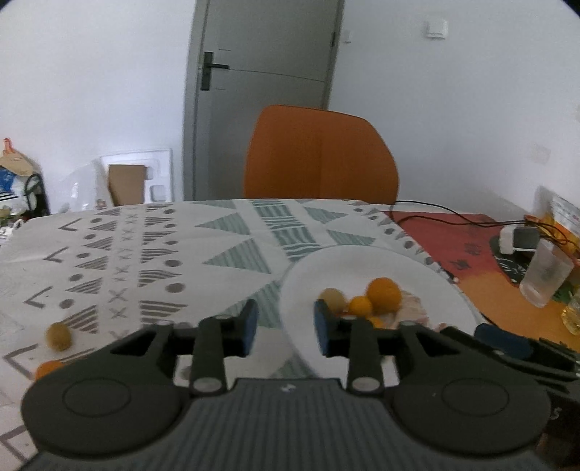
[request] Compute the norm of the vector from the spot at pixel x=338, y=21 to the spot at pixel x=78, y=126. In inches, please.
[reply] 68.2 inches
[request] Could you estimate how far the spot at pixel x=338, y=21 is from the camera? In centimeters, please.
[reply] 126.8 centimeters
